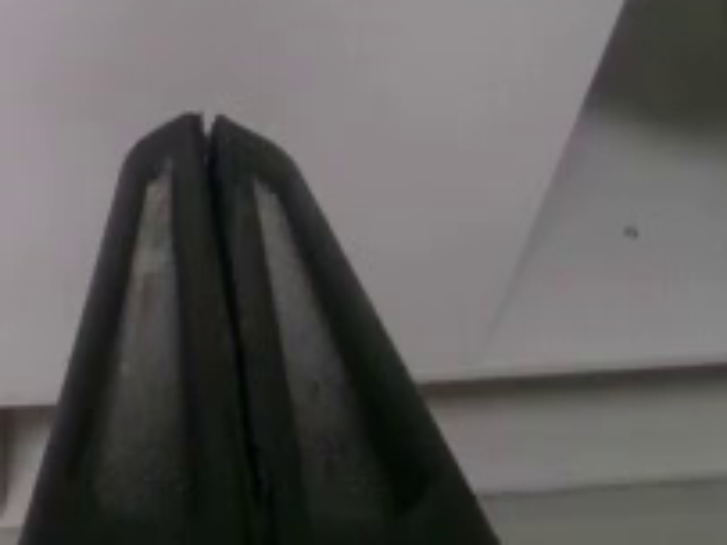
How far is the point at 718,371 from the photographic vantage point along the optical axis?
0.656 meters

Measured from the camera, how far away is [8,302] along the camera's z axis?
39.1 cm

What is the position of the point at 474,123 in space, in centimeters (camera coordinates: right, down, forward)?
(3.2, -4.6, 37.8)

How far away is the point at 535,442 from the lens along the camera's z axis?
2.012 feet

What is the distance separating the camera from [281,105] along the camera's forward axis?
35.2 centimetres

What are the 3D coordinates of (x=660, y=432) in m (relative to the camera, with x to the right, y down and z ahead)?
(0.142, 0.078, 0.633)

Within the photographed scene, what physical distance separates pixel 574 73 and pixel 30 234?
0.176 metres

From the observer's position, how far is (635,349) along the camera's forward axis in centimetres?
51.9

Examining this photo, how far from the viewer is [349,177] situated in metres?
0.384

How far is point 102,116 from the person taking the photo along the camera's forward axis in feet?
1.102

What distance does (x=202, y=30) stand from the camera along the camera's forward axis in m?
0.322

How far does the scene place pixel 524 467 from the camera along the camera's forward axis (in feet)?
1.987

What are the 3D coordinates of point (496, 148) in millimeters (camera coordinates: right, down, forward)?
(40, -40, 390)
